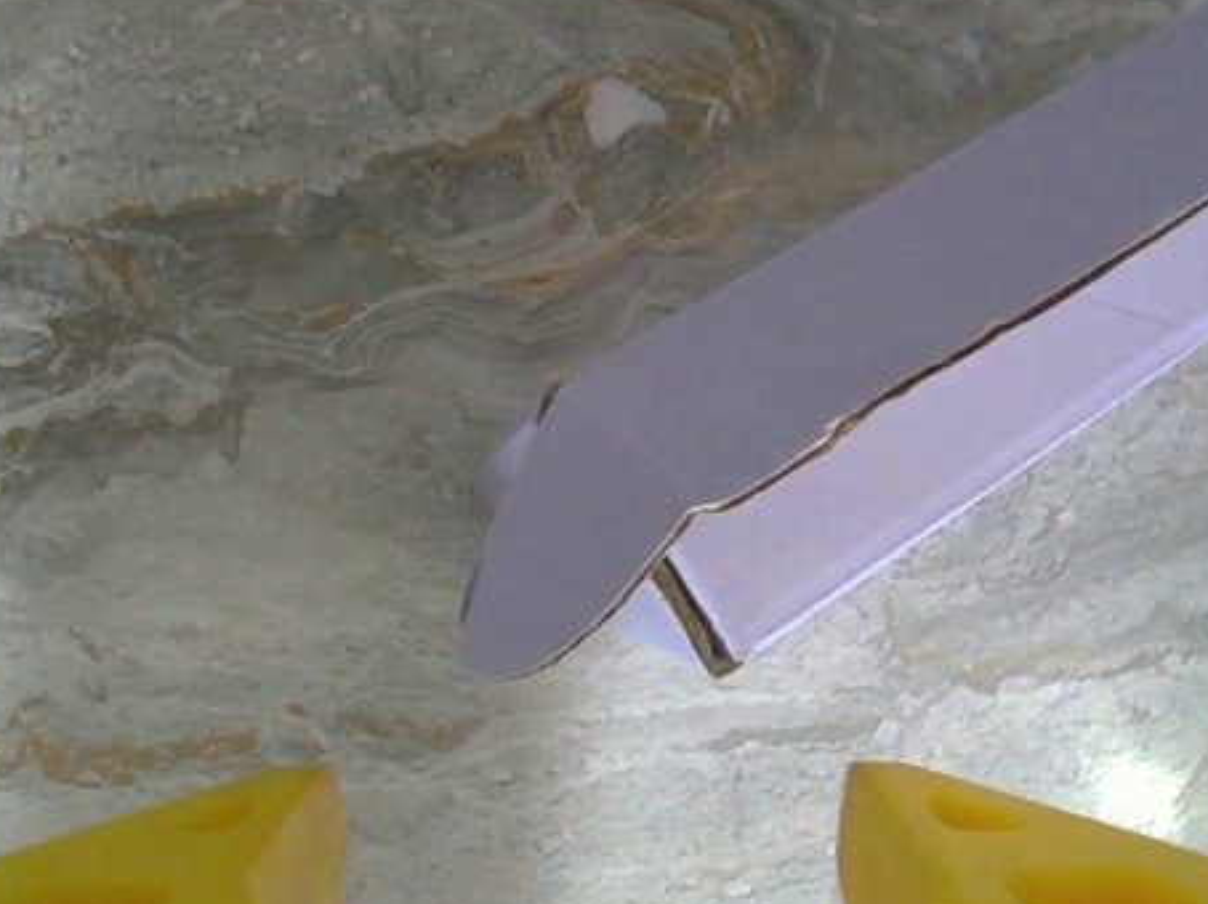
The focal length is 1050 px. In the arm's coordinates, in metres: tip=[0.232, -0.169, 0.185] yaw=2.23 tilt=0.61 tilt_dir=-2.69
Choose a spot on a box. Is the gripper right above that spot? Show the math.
Box: pixel (959, 352)
Going straight down, the gripper lands at: (489, 670)
Offset right in the picture ≈ 0.051 m
Offset up in the picture ≈ 0.051 m
Picture right, in the arm's axes = (cos(yaw), sin(yaw)) = (cos(2.23), sin(2.23)) = (-0.612, 0.790)
Picture up, in the arm's axes = (-sin(yaw), cos(yaw)) = (-0.790, -0.612)
Move = offset right · picture right + offset up · picture up = 0.051 · (-0.612, 0.790) + 0.051 · (-0.790, -0.612) = (-0.072, 0.009) m
New position = tip + move = (0.232, -0.169) + (-0.072, 0.009) = (0.160, -0.160) m
Length of the move = √((-0.072)² + 0.009²) = 0.073 m
Lined up (within 0.02 m)? 0.073 ≥ 0.02, so no
